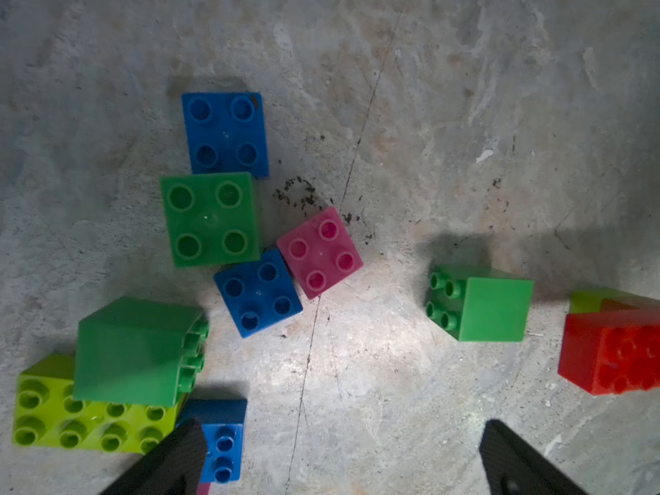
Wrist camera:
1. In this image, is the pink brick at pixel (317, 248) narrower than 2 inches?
yes
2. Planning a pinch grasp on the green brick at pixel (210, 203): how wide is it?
~1.3 inches
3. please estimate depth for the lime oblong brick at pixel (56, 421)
~5.1 inches
